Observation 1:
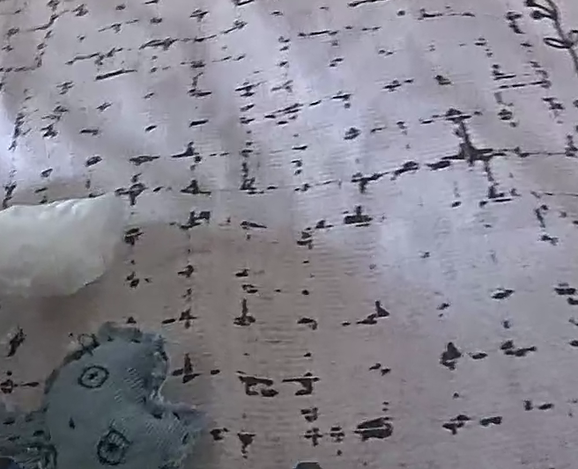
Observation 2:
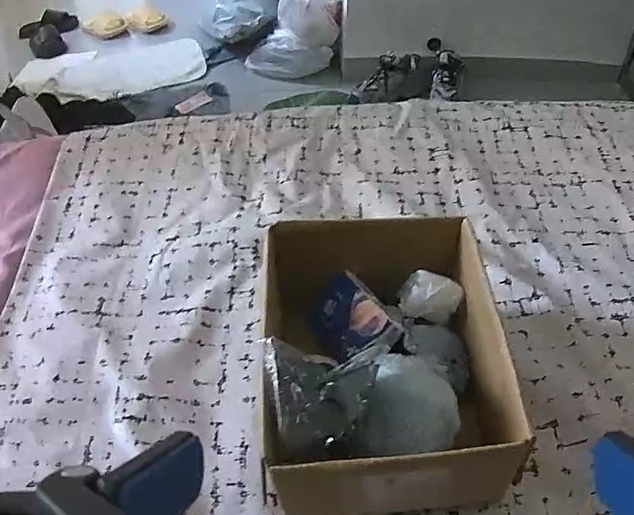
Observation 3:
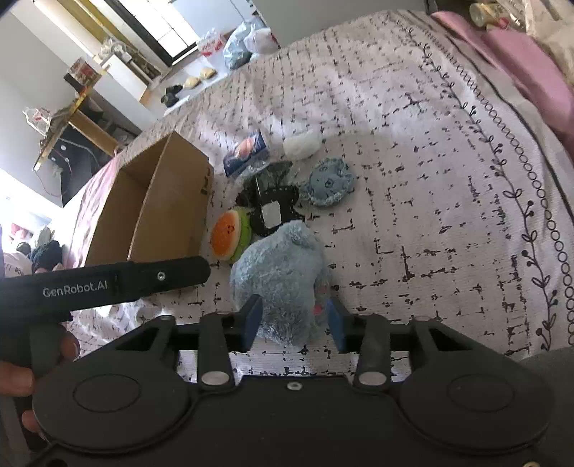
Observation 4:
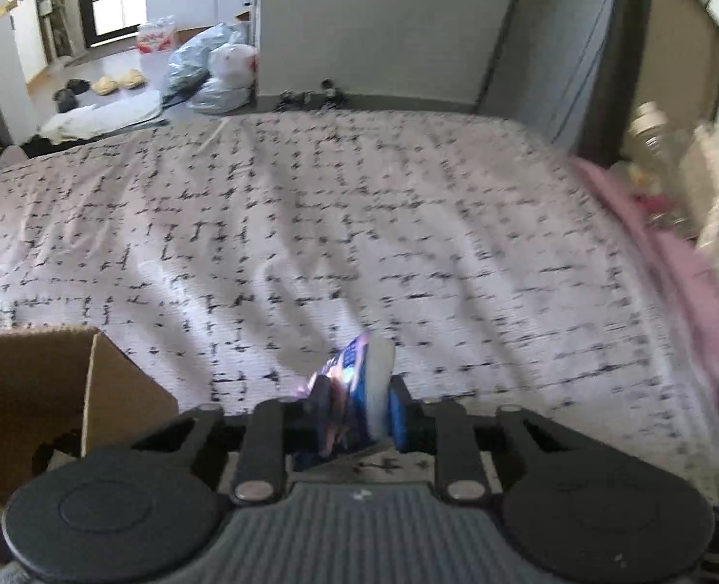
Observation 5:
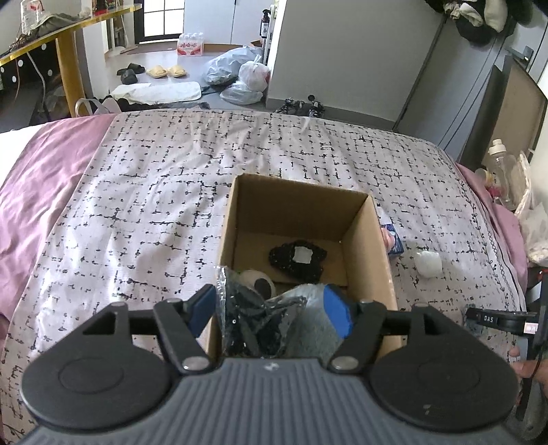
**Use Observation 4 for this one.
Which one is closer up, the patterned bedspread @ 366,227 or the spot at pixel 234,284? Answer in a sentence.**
Between the spot at pixel 234,284 and the patterned bedspread @ 366,227, the nearer to the camera turns out to be the spot at pixel 234,284.

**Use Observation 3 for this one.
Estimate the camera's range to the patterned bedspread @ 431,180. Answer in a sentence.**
The patterned bedspread @ 431,180 appears at a camera distance of 9.4 inches.

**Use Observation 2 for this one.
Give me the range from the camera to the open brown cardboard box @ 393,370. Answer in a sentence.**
Along the camera's viewing axis, the open brown cardboard box @ 393,370 is 14.3 inches out.

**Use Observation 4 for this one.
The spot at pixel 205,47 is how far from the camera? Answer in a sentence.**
The camera depth at the spot at pixel 205,47 is 43.3 inches.

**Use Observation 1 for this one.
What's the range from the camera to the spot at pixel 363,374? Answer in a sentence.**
The spot at pixel 363,374 has a depth from the camera of 7.8 inches.

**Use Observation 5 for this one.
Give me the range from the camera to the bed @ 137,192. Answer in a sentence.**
Looking through the camera, the bed @ 137,192 is about 14.6 inches away.

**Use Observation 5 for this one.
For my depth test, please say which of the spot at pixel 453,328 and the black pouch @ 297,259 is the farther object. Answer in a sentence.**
Between the spot at pixel 453,328 and the black pouch @ 297,259, the one lying at greater depth is the black pouch @ 297,259.

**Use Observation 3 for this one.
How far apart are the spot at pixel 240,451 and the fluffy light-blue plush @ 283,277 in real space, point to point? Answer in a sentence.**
The 3D distance between the spot at pixel 240,451 and the fluffy light-blue plush @ 283,277 comes to 6.1 inches.

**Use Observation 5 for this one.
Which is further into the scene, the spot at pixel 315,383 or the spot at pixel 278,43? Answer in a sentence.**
Measured from the camera, the farther of the spot at pixel 315,383 and the spot at pixel 278,43 is the spot at pixel 278,43.

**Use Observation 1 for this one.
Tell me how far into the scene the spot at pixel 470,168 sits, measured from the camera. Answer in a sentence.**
The camera depth at the spot at pixel 470,168 is 9.4 inches.

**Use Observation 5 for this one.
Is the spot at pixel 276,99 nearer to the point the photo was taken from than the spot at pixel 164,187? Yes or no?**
no

